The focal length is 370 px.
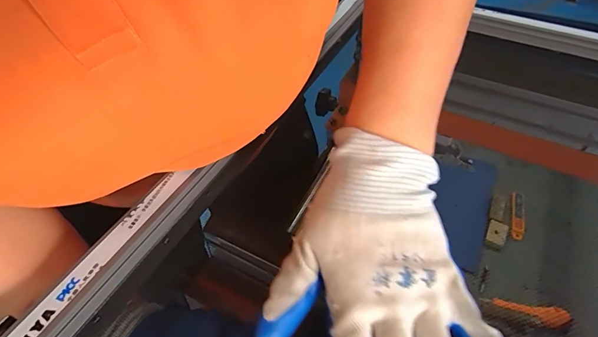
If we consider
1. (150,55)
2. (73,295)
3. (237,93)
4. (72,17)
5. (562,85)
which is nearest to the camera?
(72,17)

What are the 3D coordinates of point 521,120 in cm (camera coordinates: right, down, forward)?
(28.0, -6.1, 46.2)

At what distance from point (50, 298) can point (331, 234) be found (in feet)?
0.574

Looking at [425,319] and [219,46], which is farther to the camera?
[425,319]

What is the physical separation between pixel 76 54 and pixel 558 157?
0.518 metres

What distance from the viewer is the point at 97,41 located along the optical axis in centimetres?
16.0

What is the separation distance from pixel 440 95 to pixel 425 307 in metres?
0.139

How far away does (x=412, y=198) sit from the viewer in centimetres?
23.0

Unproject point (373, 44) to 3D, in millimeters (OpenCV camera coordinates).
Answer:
(54, -90, 266)

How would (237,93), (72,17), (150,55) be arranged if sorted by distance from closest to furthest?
(72,17) < (150,55) < (237,93)

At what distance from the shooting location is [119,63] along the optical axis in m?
0.172

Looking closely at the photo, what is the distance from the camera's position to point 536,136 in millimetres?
461

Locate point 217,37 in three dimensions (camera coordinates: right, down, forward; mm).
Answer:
(-39, -62, 175)

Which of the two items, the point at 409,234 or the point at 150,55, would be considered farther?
the point at 409,234

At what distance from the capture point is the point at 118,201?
439 mm

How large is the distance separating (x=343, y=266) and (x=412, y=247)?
0.140 ft

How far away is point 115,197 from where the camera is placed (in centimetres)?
43.4

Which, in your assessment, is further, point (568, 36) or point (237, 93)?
point (568, 36)

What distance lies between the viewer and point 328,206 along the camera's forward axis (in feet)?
0.764

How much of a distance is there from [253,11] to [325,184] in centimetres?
11.8

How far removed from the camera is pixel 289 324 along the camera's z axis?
0.214 metres

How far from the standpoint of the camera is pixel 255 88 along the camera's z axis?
209mm

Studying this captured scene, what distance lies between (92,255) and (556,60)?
53.8cm
